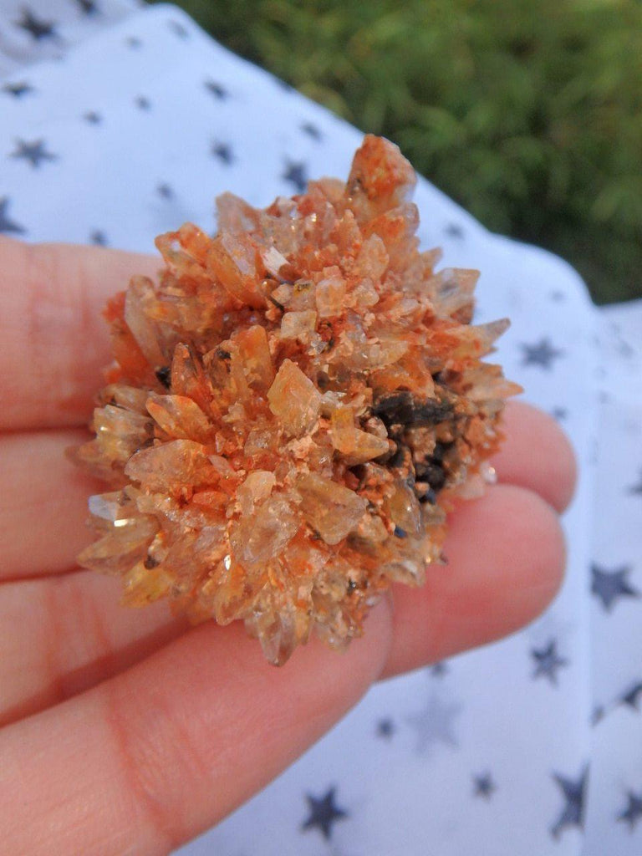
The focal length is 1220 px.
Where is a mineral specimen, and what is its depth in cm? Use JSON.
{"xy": [290, 410], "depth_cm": 11.1}
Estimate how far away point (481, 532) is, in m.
0.139
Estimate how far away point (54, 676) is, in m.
0.130
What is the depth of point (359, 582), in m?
0.119
